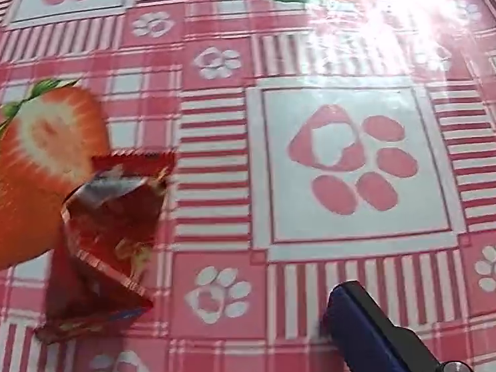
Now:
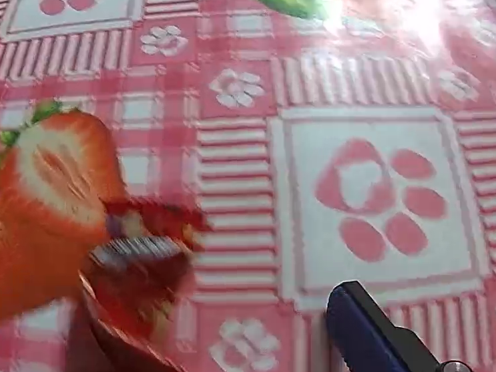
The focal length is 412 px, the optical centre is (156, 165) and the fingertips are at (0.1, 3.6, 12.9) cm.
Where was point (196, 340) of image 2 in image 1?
[173, 286]
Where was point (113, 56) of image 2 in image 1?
[106, 39]
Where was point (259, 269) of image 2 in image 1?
[234, 222]
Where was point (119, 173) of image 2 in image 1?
[108, 138]
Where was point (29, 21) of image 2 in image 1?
[32, 10]
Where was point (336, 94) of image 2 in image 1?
[312, 66]
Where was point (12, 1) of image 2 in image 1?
out of view
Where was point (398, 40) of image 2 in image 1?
[375, 19]
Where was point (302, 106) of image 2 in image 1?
[278, 77]
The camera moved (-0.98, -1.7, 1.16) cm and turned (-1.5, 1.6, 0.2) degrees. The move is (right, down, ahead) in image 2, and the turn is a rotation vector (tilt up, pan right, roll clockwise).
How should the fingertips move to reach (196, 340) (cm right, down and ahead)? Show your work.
Match in image 1: (173, 286)
Lens distortion: too large to triangulate
Depth by eye: about 11.1 cm
Right of the camera: about 1.2 cm
Down from the camera: about 5.0 cm
From the fingertips = (right, down, depth) - fingertips = (1.2, 5.0, 11.1) - (0.1, 3.6, 12.9) = (1.1, 1.4, -1.8) cm
Between the fingers? yes
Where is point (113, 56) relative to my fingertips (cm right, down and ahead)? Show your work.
Match in image 1: (106, 39)
Lens distortion: too large to triangulate
Depth by eye: about 16.8 cm
Right of the camera: about -1.8 cm
Down from the camera: about -4.6 cm
From the fingertips = (right, down, depth) - fingertips = (-1.8, -4.6, 16.8) - (0.1, 3.6, 12.9) = (-1.9, -8.2, 3.9) cm
Between the fingers? no
